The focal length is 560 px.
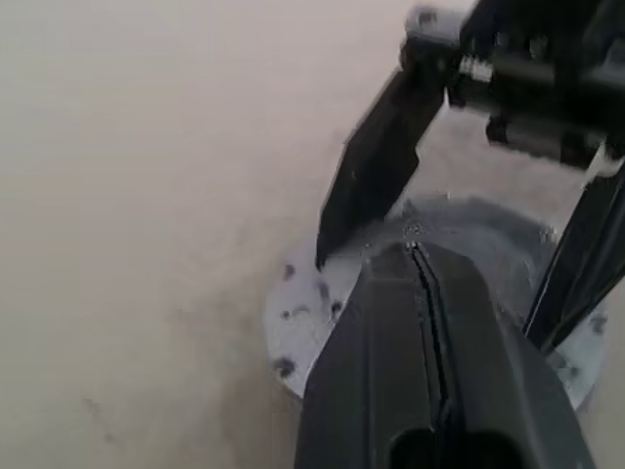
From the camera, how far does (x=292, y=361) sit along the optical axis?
6.17 inches

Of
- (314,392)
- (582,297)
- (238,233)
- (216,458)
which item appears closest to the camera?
(314,392)

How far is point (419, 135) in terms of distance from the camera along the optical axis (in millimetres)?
183

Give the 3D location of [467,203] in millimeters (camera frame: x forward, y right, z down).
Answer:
(187, 54, -11)

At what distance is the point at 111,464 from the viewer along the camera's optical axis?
0.508 feet

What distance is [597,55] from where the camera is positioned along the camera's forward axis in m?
0.132

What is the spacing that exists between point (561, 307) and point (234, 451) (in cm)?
9.4

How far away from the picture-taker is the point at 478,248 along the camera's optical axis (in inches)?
6.63

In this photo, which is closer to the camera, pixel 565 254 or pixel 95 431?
pixel 565 254

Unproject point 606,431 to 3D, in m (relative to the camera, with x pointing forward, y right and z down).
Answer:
(0.138, 0.077, 0.053)

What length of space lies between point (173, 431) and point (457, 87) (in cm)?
13.5

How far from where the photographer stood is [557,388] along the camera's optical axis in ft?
0.205

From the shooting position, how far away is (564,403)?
0.061 m

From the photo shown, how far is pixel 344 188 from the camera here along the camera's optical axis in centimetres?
17.6

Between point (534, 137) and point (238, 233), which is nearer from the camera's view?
point (534, 137)

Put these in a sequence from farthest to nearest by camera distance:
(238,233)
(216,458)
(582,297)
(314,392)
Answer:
(238,233)
(216,458)
(582,297)
(314,392)

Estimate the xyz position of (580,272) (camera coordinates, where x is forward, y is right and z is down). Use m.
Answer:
(0.123, 0.063, 0.009)

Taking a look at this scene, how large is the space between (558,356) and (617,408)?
2.1 centimetres

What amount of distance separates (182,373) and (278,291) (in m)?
0.038

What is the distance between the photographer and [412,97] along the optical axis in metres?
0.176

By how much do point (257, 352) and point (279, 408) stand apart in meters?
0.022

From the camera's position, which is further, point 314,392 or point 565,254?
point 565,254

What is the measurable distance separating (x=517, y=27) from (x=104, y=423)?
16.3 centimetres
